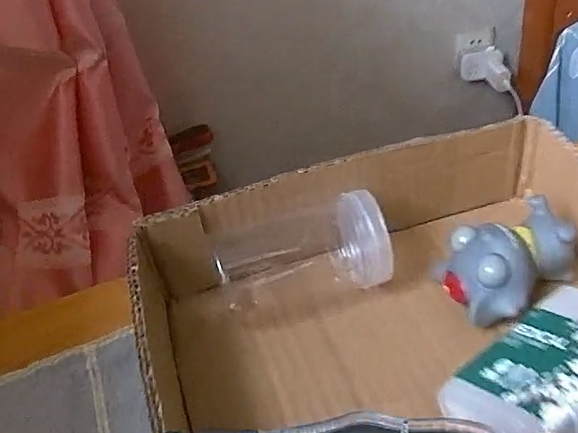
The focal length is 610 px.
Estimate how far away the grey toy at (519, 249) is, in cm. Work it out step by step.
Physical size ~ 7.3 cm
Opposite edges: (450, 296), (566, 219)
Apparent size = sqrt((566 - 450)**2 + (296 - 219)**2) = 139 px
Distance from the camera = focal length * physical size / apparent size = 610 * 7.3 / 139 = 32.0 cm
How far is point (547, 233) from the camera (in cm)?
30.4
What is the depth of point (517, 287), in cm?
29.4
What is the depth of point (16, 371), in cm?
31.3
